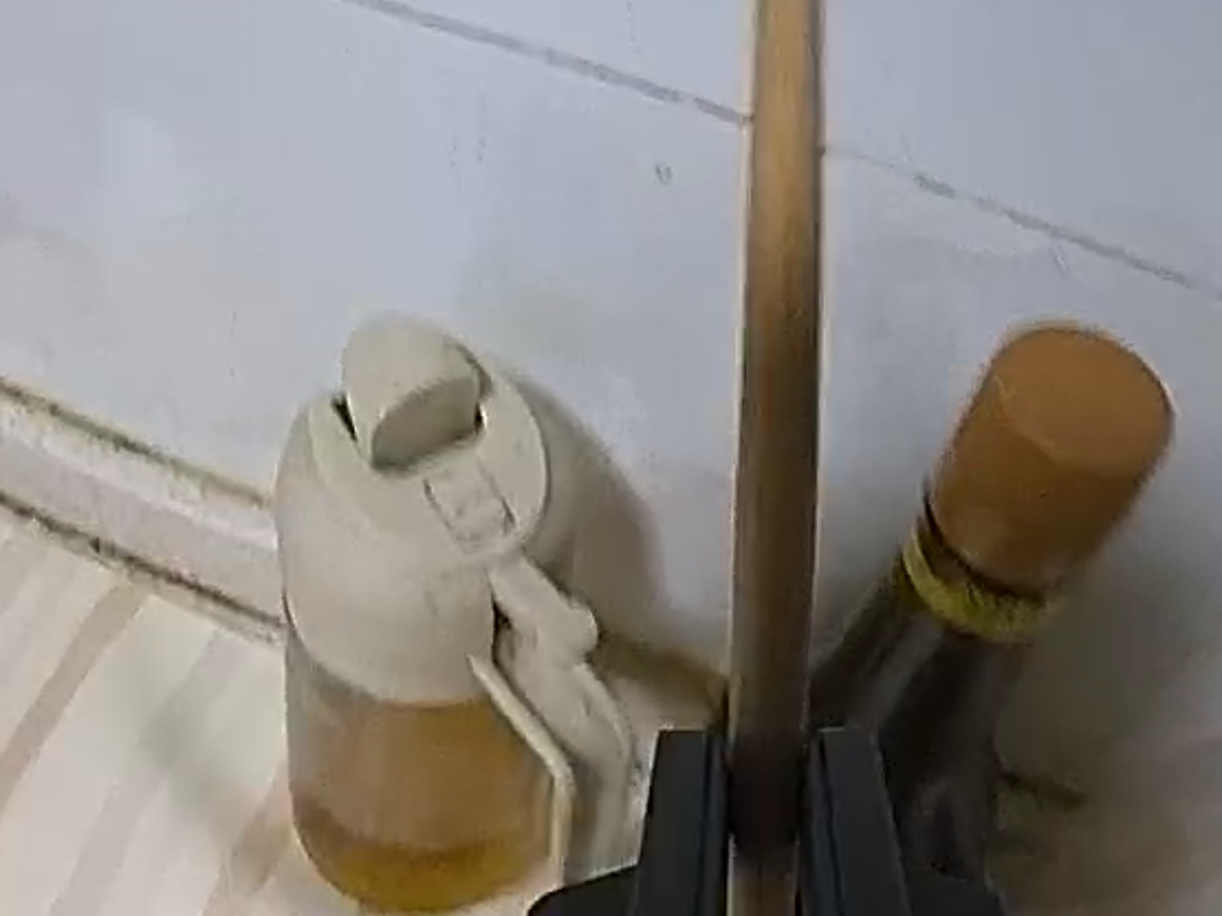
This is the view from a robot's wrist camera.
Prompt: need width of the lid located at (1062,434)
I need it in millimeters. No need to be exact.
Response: 31

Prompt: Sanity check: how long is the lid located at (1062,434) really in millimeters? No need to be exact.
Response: 46

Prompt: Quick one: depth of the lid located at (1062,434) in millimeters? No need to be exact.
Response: 211

